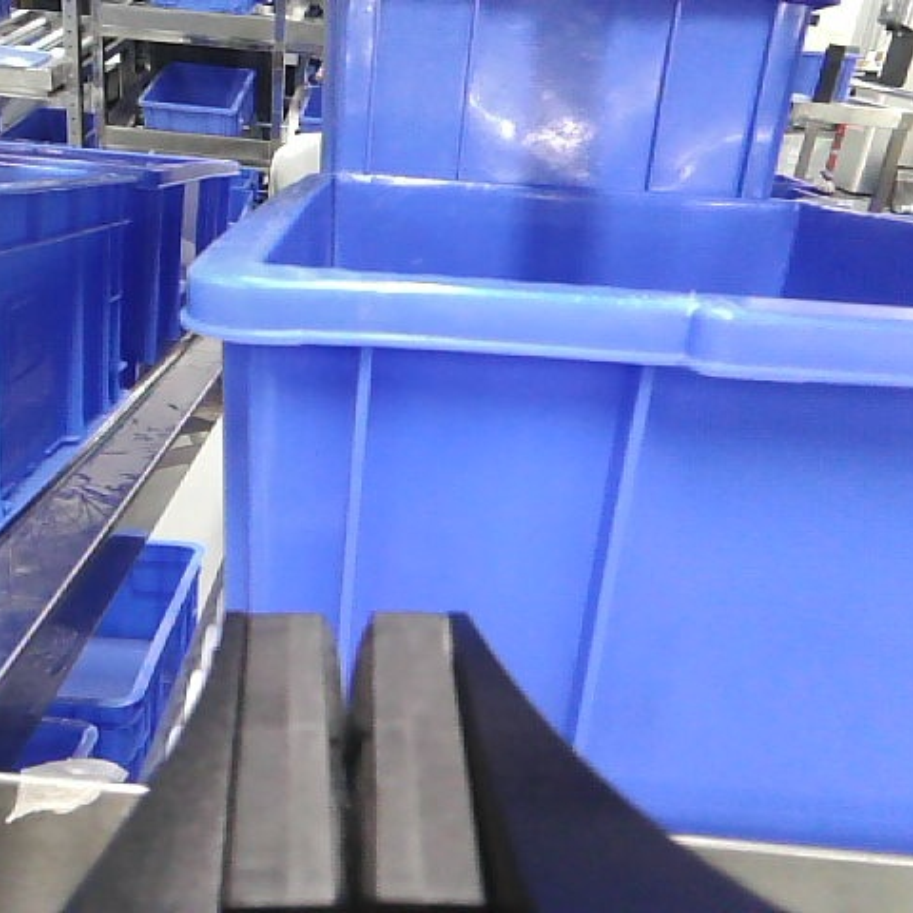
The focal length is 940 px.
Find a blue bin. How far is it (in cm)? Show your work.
Pixel: (191, 96)
Edge pixels: (144, 92), (254, 104)
Apparent size = sqrt((254 - 144)^2 + (104 - 92)^2) = 111 px
Real size: about 31.9 cm
Distance from the camera = focal length * real size / apparent size = 940 * 31.9 / 111 = 270.1 cm
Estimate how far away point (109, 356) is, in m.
0.610
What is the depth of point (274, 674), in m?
0.096
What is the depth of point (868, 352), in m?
0.210
